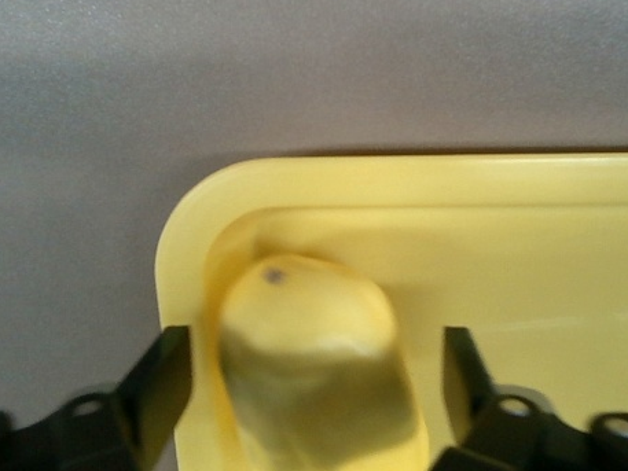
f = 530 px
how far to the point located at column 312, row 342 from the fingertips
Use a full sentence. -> From the end effector fingertips to the point located at column 312, row 342 it is 2.5 centimeters.
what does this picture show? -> a black two-fingered gripper is over a rounded yellow object with a small dark spot, which sits in the corner of a yellow tray.
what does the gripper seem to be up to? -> picking up or placing an object
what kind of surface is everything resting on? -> it's a plain grey surface.
